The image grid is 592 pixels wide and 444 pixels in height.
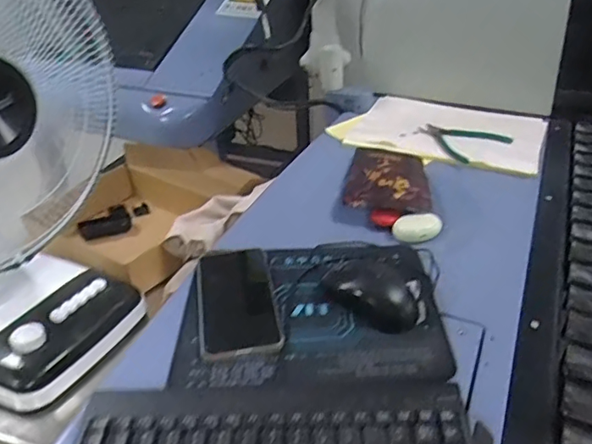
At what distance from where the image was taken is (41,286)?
939 millimetres

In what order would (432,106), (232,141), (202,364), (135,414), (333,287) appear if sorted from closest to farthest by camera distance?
(135,414) < (202,364) < (333,287) < (432,106) < (232,141)

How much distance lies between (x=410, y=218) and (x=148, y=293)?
1.671 ft

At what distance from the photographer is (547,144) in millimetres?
821

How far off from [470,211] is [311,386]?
1.158 feet

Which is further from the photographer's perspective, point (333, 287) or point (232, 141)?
point (232, 141)

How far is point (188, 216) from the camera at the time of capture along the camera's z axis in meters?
1.012

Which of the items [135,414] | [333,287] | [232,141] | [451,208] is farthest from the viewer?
[232,141]

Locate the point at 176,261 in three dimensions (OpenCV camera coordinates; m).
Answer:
(-0.222, 0.074, 1.022)

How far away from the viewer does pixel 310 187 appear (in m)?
0.861

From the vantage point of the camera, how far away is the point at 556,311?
522 millimetres

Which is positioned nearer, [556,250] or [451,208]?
[556,250]

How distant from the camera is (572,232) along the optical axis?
2.116 ft

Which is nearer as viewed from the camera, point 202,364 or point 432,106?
point 202,364

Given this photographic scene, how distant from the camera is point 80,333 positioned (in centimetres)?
83.6

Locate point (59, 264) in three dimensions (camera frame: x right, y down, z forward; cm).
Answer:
(-42.2, 7.7, 99.1)

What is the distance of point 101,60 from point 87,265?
367 mm

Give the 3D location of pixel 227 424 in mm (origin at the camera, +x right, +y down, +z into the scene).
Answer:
(-51, 152, 408)

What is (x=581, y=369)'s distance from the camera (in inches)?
18.42

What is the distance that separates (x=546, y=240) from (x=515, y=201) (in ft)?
0.276

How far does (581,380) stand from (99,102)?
0.768 m

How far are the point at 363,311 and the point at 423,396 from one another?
0.389ft

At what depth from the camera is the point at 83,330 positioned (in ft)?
2.759
